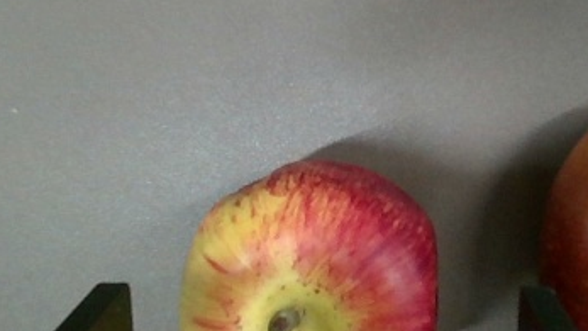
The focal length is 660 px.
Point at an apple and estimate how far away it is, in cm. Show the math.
Location: (310, 270)
Edges: (180, 308), (436, 308)
Size in pixels = 436 - 180 = 256 px
Real size: about 6.1 cm
Distance = focal length * real size / size in pixels = 660 * 6.1 / 256 = 15.7 cm
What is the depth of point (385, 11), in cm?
21.2
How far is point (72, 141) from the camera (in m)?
0.226
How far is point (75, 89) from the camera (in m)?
0.226
